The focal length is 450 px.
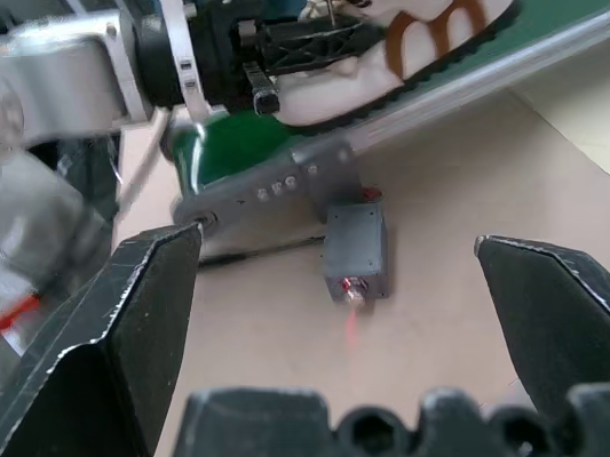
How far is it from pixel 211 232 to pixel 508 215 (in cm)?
20.5

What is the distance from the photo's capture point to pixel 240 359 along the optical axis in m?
0.291

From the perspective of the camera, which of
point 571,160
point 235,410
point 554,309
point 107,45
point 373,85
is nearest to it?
point 235,410

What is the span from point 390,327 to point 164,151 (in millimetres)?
225

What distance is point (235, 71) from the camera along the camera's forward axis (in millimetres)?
241

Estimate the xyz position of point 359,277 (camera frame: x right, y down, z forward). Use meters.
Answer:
(0.034, 0.029, 0.275)

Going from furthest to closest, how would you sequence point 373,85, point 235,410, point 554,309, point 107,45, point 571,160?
point 571,160 → point 373,85 → point 107,45 → point 554,309 → point 235,410

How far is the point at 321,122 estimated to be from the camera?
287 millimetres

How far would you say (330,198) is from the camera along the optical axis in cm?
32.8

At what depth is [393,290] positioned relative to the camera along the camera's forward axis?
294 millimetres

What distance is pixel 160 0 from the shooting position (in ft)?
0.720

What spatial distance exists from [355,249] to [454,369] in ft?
0.292

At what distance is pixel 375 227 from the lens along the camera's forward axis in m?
0.291

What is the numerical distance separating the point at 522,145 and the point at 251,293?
0.773ft

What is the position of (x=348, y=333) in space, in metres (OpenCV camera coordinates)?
(0.027, 0.065, 0.283)

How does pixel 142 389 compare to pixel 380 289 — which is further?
pixel 380 289

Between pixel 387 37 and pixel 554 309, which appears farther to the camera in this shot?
pixel 387 37

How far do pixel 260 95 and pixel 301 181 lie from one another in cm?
9.9

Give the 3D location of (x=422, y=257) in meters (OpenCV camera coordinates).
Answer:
(0.080, 0.019, 0.305)

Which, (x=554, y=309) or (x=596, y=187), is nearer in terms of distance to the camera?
(x=554, y=309)

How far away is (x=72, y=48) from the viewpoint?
217mm

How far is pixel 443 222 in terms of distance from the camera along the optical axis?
320mm
